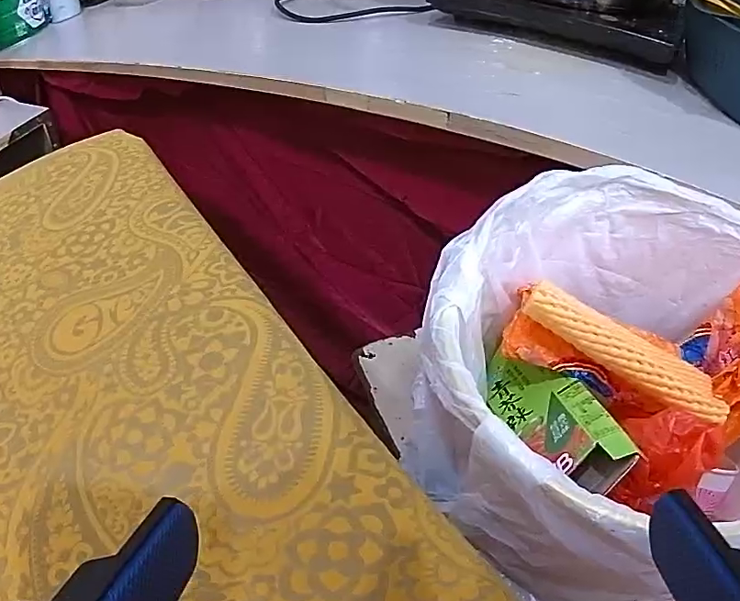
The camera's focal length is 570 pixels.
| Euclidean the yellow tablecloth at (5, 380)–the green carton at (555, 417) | 12.4in |
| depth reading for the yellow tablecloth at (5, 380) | 11.0in |
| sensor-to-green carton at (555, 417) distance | 11.4in |
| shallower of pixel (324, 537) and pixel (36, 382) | pixel (324, 537) |
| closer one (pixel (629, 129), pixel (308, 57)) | pixel (629, 129) |
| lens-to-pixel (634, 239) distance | 14.4in |
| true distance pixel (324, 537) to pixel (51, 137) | 28.8in |
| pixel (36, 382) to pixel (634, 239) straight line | 15.5in |
